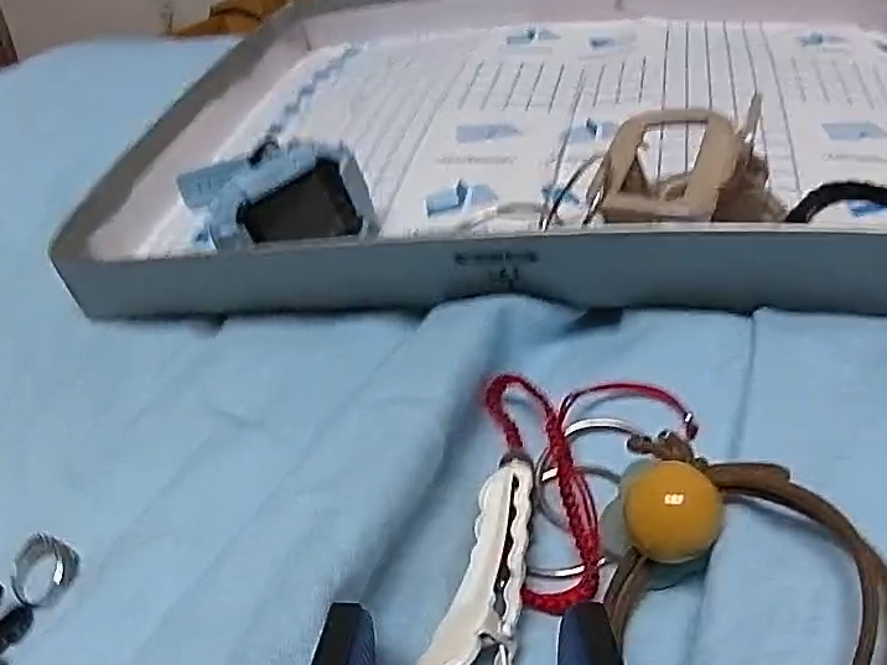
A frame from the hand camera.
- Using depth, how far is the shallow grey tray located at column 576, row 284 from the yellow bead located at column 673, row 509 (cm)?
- Looks like 9.0 centimetres.
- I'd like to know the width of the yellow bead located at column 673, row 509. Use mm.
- Approximately 18 millimetres.
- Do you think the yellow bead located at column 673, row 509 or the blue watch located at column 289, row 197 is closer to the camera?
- The yellow bead is nearer.
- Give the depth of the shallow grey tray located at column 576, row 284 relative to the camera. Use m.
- 0.200 metres from the camera.
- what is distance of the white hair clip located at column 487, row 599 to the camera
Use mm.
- I'd say 127 millimetres.
